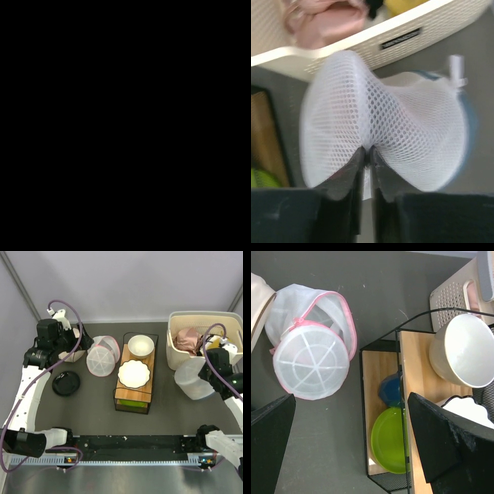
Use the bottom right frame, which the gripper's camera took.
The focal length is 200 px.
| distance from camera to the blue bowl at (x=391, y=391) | 40.4cm |
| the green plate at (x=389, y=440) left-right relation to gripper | Right |
